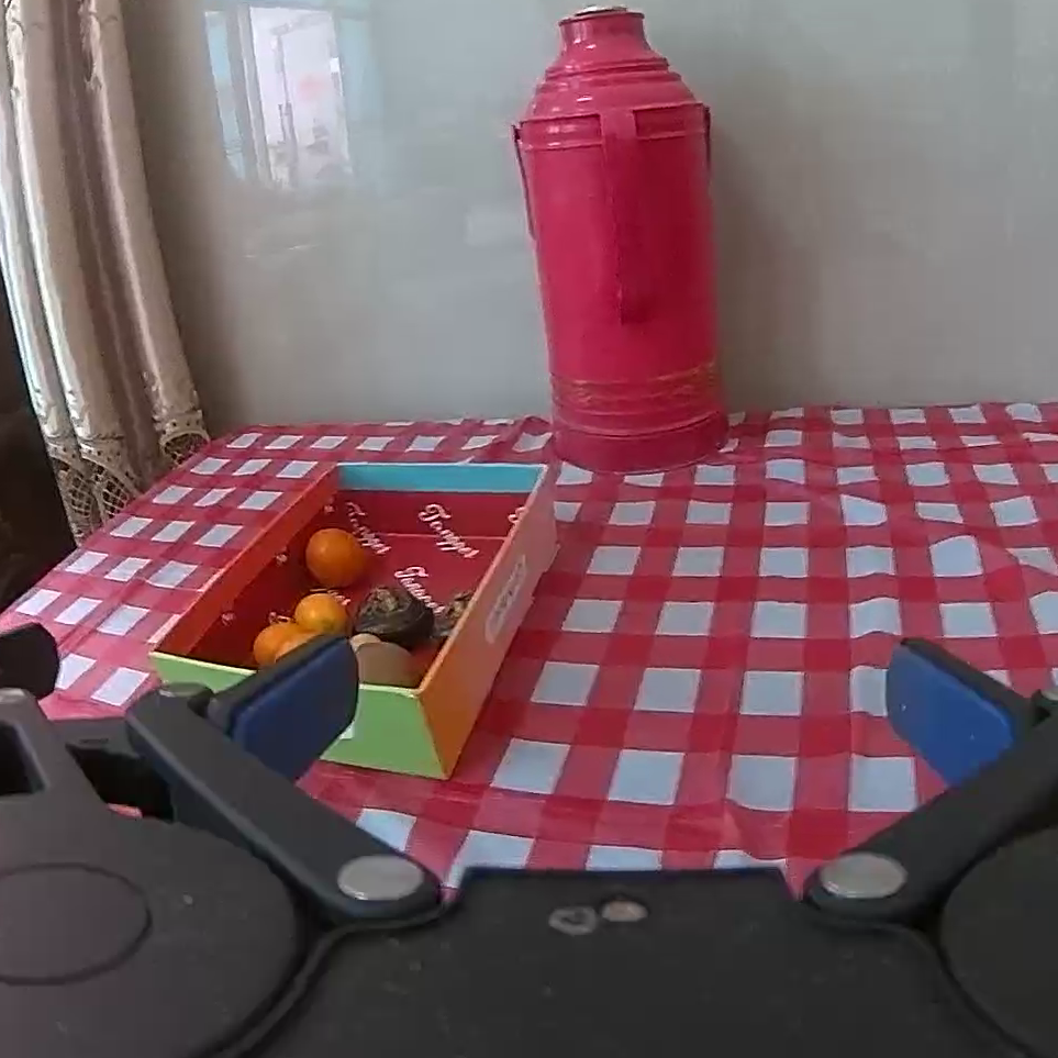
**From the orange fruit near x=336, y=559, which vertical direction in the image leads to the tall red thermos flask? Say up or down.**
up

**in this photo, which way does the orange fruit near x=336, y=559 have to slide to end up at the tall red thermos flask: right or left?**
right

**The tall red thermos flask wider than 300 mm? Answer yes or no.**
no

